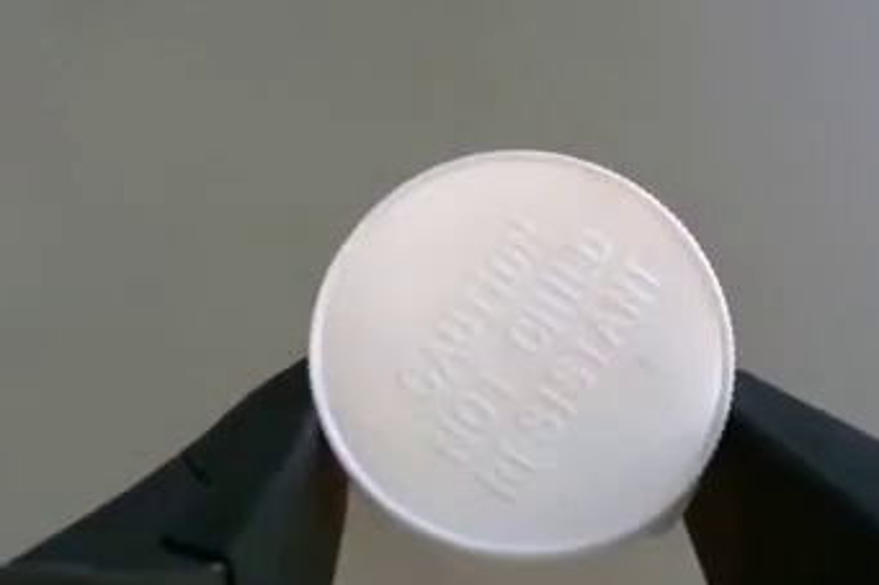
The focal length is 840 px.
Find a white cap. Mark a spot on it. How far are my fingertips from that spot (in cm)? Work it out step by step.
Where the fingertips would meet: pixel (528, 397), depth ≈ 10.9 cm
White cap: pixel (524, 336), depth ≈ 8.8 cm
Ahead = object depth - fingertip depth = 8.8 - 10.9 = -2.1 cm
Right of the fingertips ≈ -0.2 cm
Down from the fingertips ≈ -1.0 cm
Distance = √(ahead² + right² + down²) = √((-2.1)² + (-0.2)² + (-1.0)²) = 2.3 cm
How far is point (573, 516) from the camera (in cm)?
8.2
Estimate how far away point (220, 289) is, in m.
0.179
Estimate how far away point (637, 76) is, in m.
0.184
